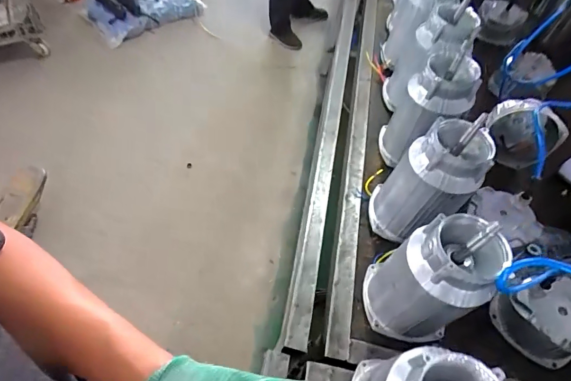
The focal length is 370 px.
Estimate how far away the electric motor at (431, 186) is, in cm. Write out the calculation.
Edges: (485, 115), (375, 233)
Physical size ≈ 27.5 cm
Size in pixels = √((485 - 375)² + (233 - 115)²) = 161 px
Depth = focal length × physical size / size in pixels = 370 × 27.5 / 161 = 63.2 cm
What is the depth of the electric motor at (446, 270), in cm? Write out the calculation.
Edges: (370, 327), (498, 229)
Physical size ≈ 23.5 cm
Size in pixels = √((498 - 370)² + (327 - 229)²) = 161 px
Depth = focal length × physical size / size in pixels = 370 × 23.5 / 161 = 54.0 cm
